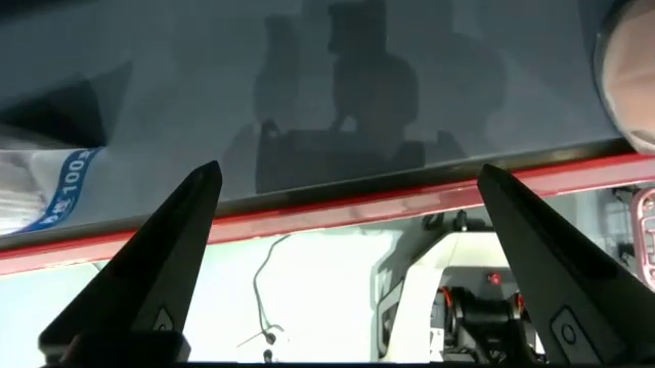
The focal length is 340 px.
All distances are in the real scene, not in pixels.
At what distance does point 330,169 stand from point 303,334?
3.542ft

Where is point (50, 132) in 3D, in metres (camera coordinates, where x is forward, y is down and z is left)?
(0.196, -0.034, 0.163)

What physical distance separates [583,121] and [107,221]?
26.3 cm

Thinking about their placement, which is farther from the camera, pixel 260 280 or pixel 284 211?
pixel 260 280

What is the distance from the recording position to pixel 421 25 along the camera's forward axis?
17.0 cm

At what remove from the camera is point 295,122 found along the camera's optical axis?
179mm

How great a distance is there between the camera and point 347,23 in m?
0.174

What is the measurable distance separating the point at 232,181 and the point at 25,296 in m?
1.406

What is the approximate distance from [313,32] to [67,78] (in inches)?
5.78

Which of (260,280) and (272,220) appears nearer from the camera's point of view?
(272,220)

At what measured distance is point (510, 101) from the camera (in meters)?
0.168

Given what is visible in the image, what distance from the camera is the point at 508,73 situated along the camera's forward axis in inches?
6.59

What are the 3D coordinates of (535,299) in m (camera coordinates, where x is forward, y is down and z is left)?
(0.093, 0.031, -0.058)

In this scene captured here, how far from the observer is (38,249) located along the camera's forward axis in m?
0.202

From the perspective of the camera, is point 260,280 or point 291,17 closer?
point 291,17

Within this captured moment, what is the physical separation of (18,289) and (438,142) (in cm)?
149.9

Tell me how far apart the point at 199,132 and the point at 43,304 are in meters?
1.369

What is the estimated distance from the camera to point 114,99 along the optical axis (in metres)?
0.190

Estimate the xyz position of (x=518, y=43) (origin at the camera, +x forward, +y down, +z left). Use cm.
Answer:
(16.6, -7.3, -9.6)

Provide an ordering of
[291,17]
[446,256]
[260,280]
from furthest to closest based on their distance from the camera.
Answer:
[260,280] > [446,256] > [291,17]

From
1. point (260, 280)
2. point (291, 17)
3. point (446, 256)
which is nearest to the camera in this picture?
point (291, 17)

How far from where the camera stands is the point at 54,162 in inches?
6.58

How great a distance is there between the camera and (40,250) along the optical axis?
0.201 m
